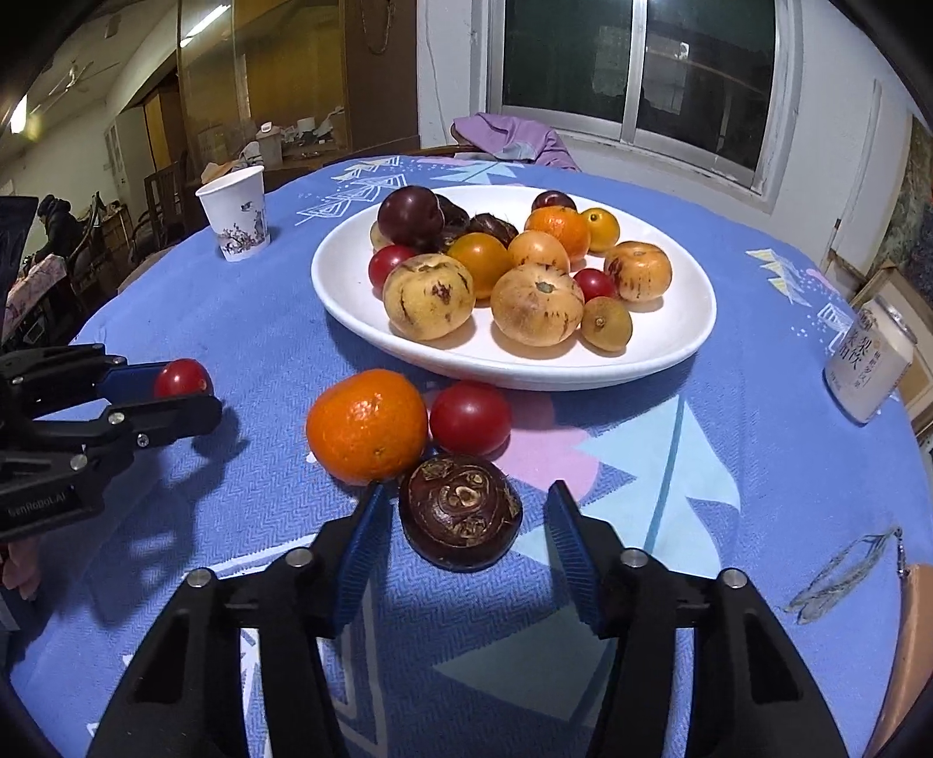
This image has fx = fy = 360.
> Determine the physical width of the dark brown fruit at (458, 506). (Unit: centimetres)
3.9 cm
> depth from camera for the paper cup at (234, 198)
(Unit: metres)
0.236 m
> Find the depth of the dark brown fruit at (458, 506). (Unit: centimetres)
11.0 cm
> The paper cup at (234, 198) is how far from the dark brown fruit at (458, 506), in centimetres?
32.4 cm
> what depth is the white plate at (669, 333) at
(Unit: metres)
0.182 m
